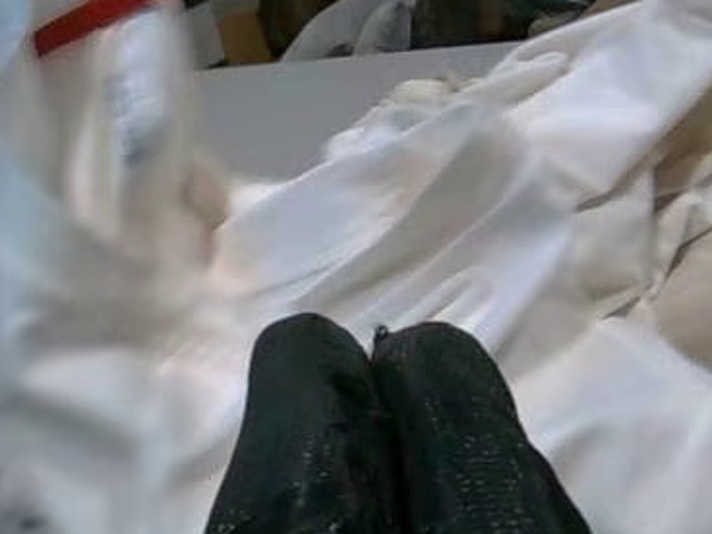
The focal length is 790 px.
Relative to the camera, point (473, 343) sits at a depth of 8.5 centimeters.
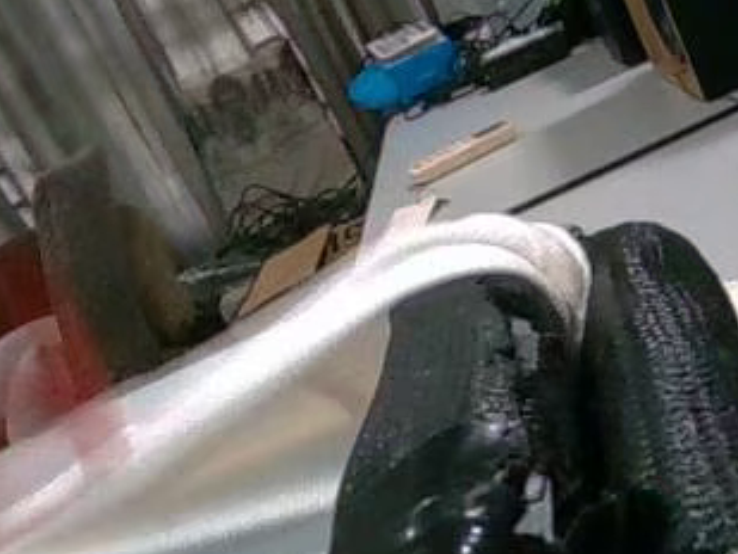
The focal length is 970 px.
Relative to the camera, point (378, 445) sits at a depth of 6.6 centimeters.
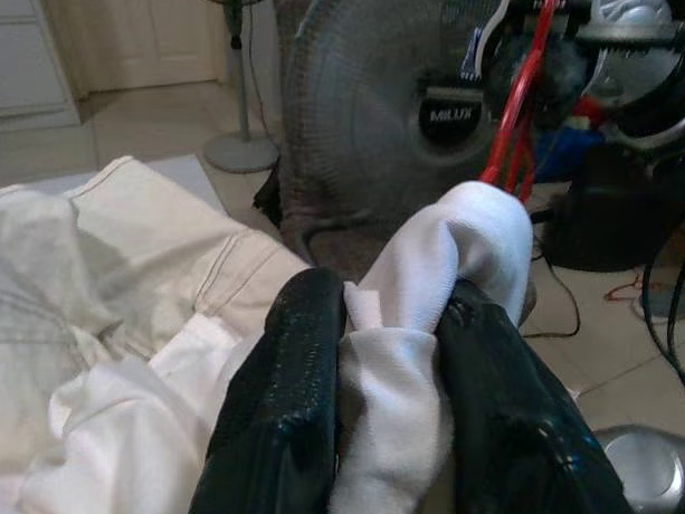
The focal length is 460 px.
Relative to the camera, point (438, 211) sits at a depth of 8.6 centimeters.
